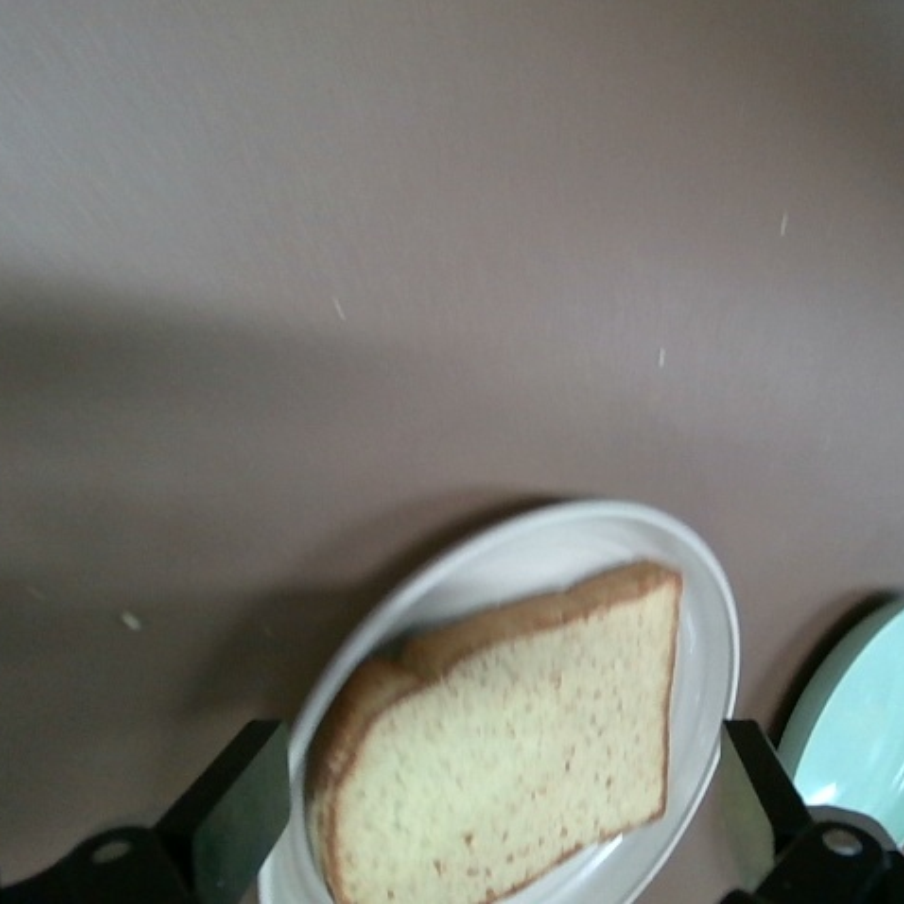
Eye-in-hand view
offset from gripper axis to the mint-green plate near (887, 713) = right 22.7 cm, down 13.0 cm
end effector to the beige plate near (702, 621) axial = 14.9 cm
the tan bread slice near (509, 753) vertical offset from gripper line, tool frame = down 5.4 cm
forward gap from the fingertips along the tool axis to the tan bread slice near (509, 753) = 9.7 cm
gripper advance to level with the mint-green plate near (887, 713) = 29.8 cm
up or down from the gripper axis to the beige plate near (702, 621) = down
